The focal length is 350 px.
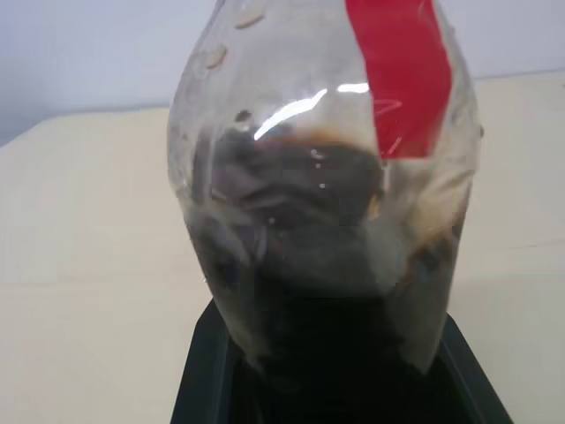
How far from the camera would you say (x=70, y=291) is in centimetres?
21.5

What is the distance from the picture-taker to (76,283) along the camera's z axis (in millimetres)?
219

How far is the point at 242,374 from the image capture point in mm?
61

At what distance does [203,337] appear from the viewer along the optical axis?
6.9 cm

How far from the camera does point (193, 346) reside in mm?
71

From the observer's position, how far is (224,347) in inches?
2.46

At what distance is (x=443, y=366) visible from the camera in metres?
0.062

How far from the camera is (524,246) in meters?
0.202

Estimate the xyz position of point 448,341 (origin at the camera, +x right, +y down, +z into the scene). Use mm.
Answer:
(32, 25, 67)

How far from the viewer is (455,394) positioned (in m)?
0.060
